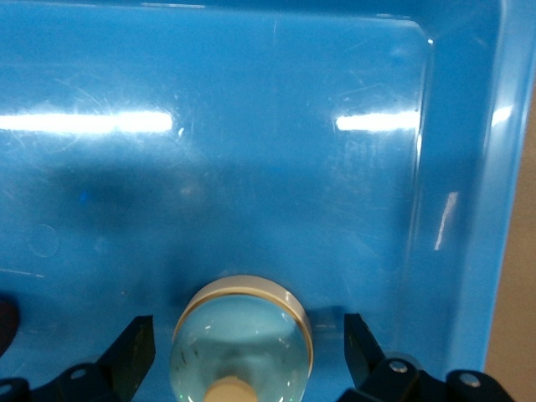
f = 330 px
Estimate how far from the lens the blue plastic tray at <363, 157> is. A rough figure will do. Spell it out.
fourteen centimetres
